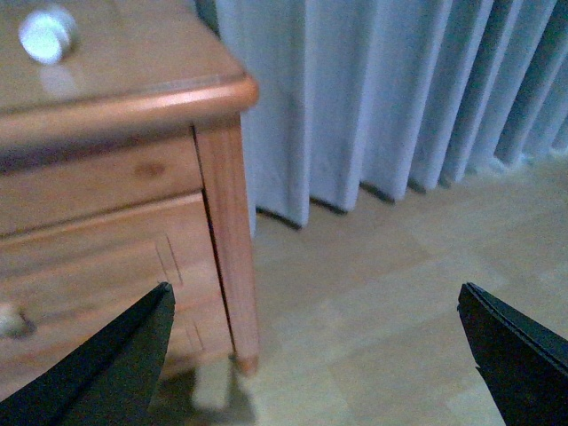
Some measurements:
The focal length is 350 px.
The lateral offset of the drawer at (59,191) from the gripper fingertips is 17 centimeters left.
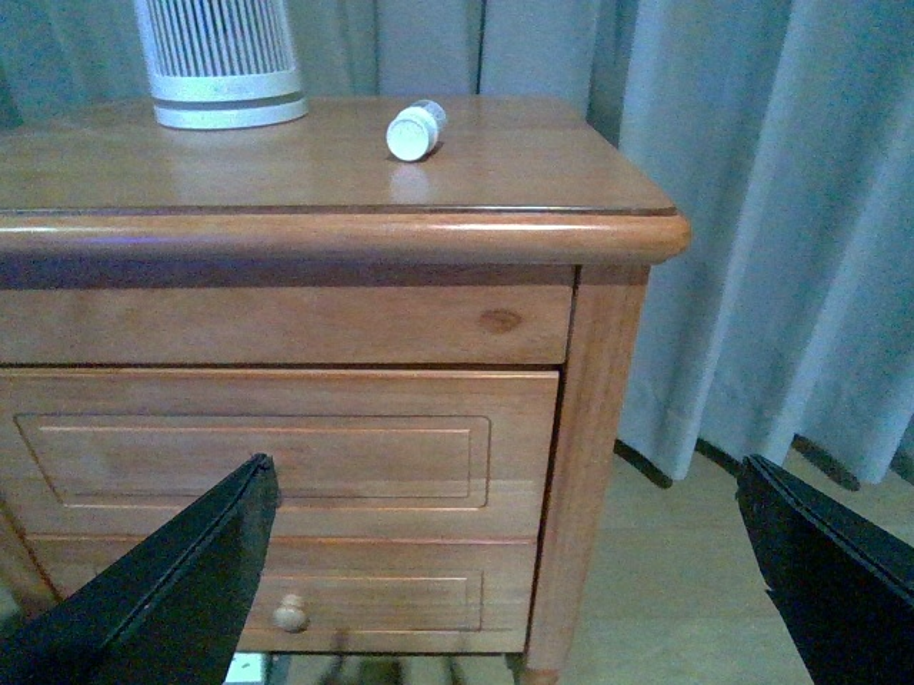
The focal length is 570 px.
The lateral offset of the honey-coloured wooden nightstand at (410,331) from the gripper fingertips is 3 centimeters left.
